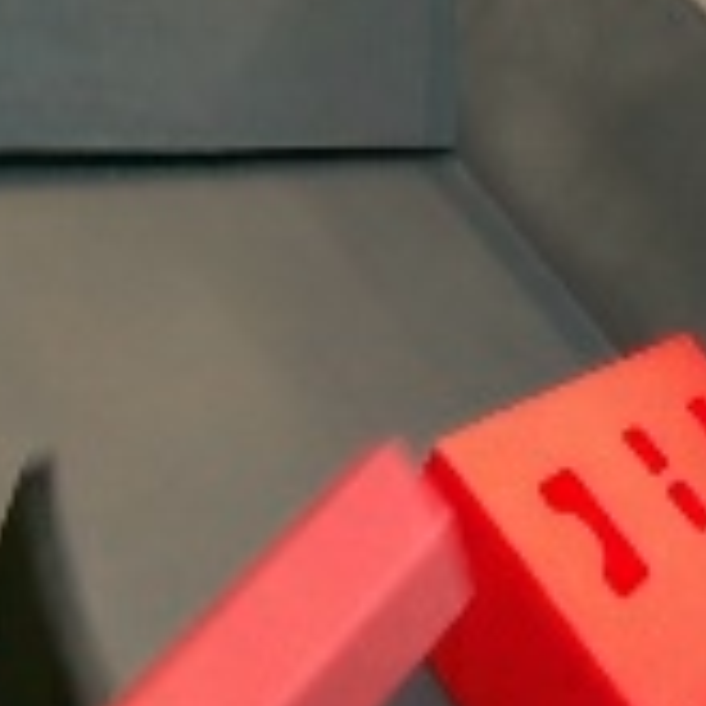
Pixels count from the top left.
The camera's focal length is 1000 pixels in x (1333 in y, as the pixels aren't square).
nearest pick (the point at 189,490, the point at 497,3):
the point at 189,490
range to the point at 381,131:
0.574m
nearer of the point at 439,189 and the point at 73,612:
the point at 73,612
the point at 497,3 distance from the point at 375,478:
0.471m
